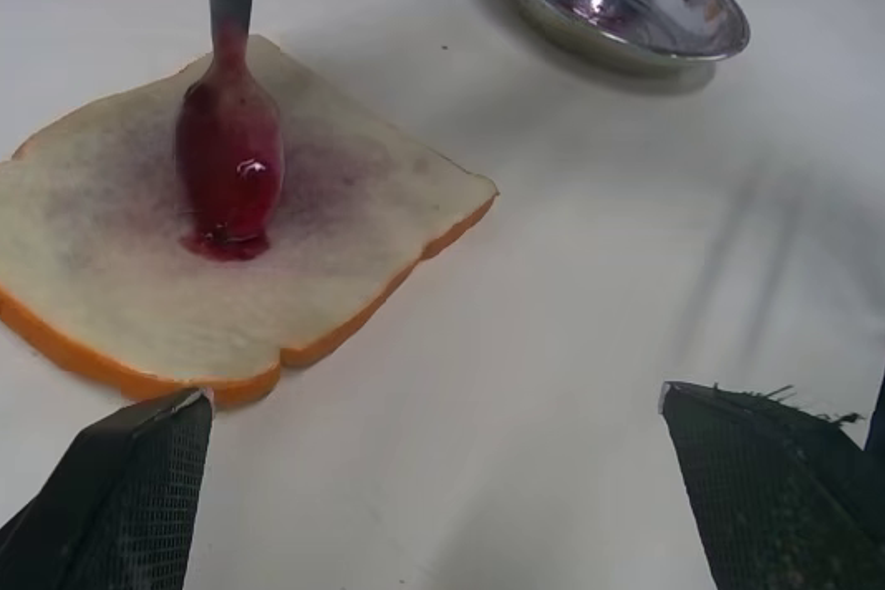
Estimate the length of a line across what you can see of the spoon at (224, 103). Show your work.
Physical span: about 2.1 cm
Endpoints: (183, 103), (274, 103)
Apparent span = 274 - 183 = 91 px
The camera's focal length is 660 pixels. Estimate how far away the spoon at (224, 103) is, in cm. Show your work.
Depth = focal length * physical span / apparent span = 660 * 2.1 / 91 = 15.2 cm
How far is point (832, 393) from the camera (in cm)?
21.5
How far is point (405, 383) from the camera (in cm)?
17.3
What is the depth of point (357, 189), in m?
0.199
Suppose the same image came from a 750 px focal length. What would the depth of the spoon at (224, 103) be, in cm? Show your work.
Depth = focal length * physical span / apparent span = 750 * 2.1 / 91 = 17.3 cm
